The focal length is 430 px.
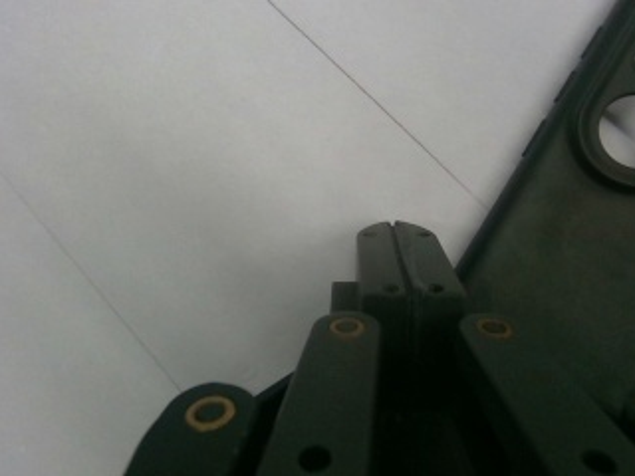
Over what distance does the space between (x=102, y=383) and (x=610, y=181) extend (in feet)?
0.462

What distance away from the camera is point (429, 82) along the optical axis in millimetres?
116

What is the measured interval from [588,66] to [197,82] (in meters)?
0.105

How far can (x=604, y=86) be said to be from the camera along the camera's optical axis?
96 millimetres

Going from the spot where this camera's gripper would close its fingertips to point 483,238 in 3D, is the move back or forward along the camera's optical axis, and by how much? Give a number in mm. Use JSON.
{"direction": "back", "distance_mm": 19}

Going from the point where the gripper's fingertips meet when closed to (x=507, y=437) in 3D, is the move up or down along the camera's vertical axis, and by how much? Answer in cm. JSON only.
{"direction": "down", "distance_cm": 1.8}

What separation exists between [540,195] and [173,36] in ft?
0.367

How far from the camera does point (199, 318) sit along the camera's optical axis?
121mm

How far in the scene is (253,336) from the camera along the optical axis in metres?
0.118

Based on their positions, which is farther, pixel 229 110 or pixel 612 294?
pixel 229 110

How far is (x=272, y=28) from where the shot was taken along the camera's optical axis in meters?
0.125

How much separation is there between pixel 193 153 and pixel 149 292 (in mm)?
41

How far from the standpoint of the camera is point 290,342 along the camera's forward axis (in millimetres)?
116

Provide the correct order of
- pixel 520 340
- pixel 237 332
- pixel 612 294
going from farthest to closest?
pixel 237 332 > pixel 612 294 > pixel 520 340

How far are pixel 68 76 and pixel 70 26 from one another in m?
0.016

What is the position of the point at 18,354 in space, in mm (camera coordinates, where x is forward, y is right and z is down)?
(130, -85, 33)

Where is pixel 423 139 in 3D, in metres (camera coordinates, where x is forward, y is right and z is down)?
(0.115, 0.029, -0.027)

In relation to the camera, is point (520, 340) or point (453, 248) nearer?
point (520, 340)

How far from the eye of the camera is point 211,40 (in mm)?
128

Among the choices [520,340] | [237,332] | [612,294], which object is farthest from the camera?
[237,332]

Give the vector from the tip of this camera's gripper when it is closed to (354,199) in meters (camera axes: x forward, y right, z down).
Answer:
(0.005, -0.008, -0.017)

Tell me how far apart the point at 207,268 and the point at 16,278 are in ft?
0.189

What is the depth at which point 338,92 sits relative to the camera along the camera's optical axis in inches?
4.72

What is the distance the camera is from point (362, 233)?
0.350 feet

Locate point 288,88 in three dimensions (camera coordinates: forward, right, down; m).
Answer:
(0.123, -0.008, -0.042)

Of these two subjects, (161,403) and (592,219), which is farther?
(161,403)

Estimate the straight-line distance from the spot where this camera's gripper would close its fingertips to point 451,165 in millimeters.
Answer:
31
